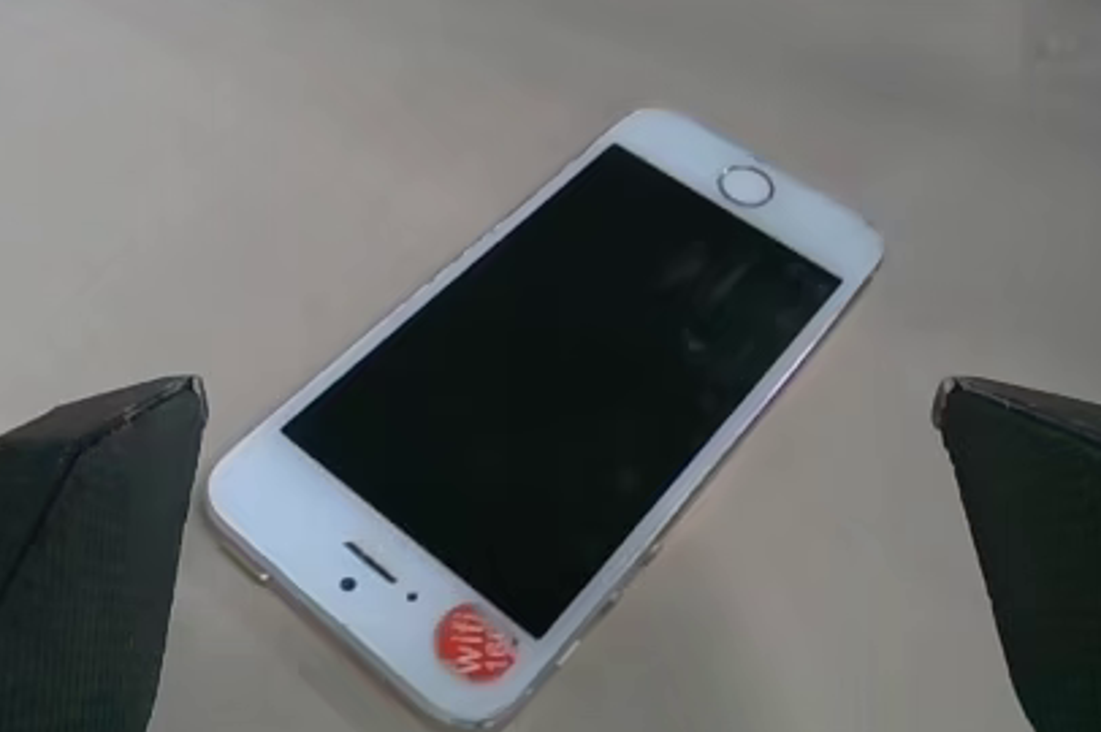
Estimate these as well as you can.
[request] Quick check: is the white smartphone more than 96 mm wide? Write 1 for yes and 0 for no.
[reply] 0
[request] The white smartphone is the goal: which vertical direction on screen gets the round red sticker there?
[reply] Up.
